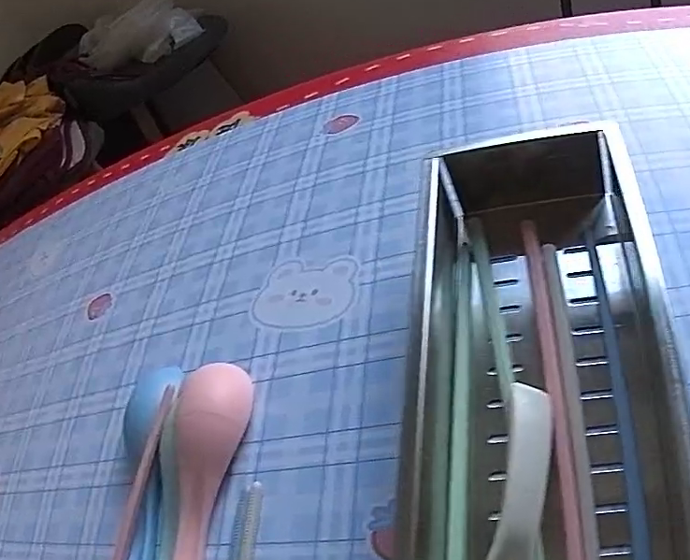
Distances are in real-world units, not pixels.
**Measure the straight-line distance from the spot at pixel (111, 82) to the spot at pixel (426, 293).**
Roughly 93.5 cm.

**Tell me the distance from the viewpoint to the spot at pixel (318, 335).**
Roughly 29.1 cm.

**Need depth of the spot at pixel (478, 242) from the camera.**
Roughly 27.8 cm.

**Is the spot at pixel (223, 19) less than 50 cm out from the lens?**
No.

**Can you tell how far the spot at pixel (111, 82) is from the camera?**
Roughly 94.5 cm.

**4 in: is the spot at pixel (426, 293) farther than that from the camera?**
Yes.

